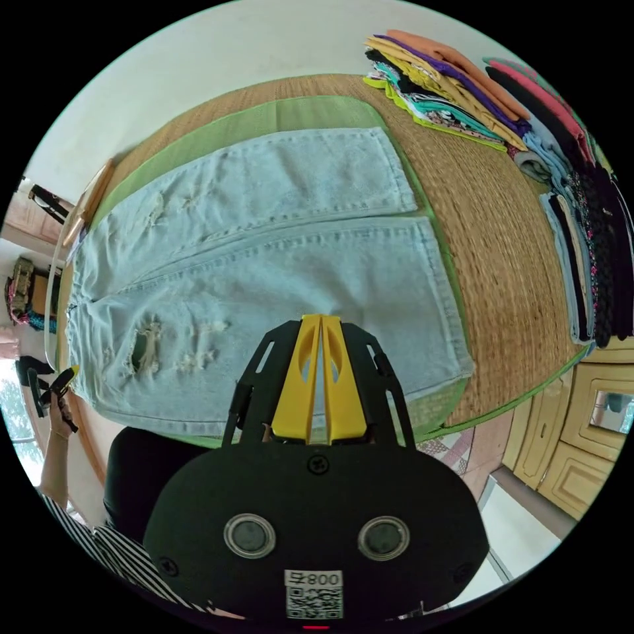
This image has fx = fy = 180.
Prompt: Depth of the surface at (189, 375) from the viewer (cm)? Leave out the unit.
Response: 23.9

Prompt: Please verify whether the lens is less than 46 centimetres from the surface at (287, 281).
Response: Yes

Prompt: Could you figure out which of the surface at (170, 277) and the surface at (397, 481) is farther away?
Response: surface at (170, 277)

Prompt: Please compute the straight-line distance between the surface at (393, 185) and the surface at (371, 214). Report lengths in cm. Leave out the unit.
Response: 8.2

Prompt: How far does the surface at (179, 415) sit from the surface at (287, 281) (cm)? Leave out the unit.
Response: 28.1

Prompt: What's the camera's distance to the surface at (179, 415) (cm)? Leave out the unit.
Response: 23.2

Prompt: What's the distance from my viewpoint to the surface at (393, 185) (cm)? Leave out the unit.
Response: 24.8

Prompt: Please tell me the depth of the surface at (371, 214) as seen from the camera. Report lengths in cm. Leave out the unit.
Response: 24.4

